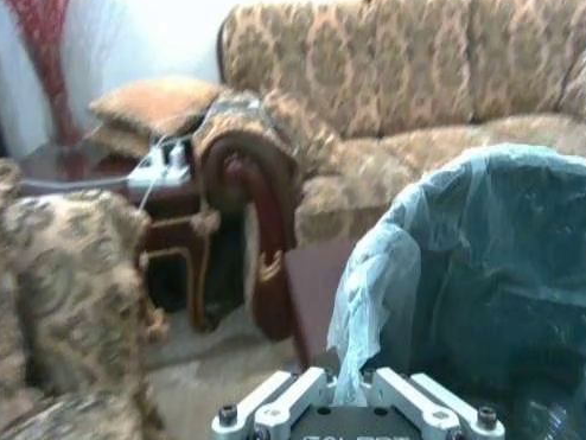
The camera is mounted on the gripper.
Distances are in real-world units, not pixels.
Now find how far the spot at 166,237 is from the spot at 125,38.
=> Roughly 98 cm
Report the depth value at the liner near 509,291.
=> Roughly 24 cm
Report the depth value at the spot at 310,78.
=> Roughly 184 cm
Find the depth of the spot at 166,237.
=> Roughly 145 cm
